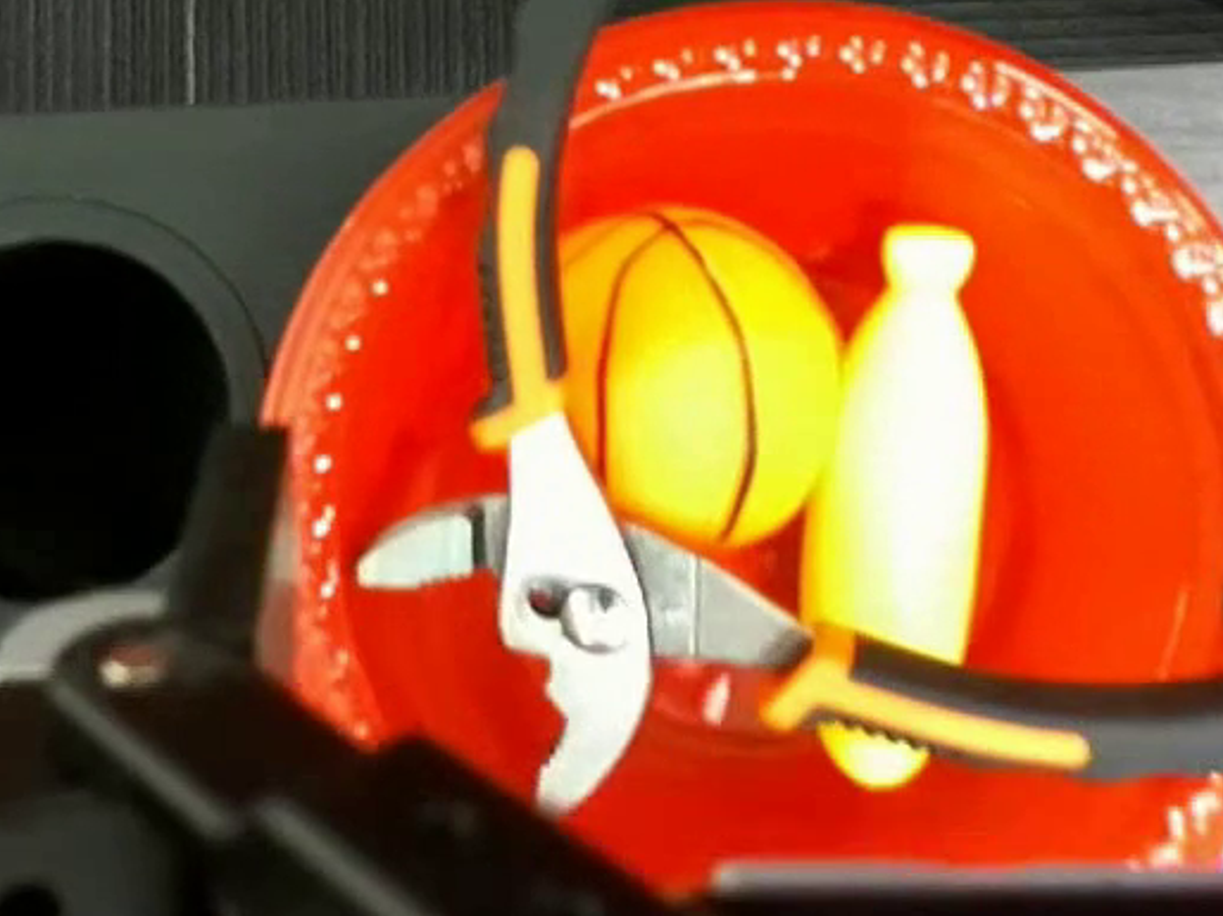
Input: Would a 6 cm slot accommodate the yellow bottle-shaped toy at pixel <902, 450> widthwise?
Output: Yes.
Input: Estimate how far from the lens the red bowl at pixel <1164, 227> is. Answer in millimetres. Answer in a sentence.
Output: The distance from the camera to the red bowl at pixel <1164, 227> is 287 mm.
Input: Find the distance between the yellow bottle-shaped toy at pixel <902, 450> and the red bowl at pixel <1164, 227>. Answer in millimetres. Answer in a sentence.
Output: The yellow bottle-shaped toy at pixel <902, 450> and the red bowl at pixel <1164, 227> sit about 56 mm from each other.
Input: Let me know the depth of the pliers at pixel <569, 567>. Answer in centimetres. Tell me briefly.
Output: The depth of the pliers at pixel <569, 567> is 27.9 cm.
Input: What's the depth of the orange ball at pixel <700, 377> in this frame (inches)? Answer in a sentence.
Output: The orange ball at pixel <700, 377> appears at a camera distance of 11.1 in.
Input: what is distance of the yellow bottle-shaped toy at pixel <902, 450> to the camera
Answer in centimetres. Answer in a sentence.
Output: From the lens, the yellow bottle-shaped toy at pixel <902, 450> is about 29.2 cm away.
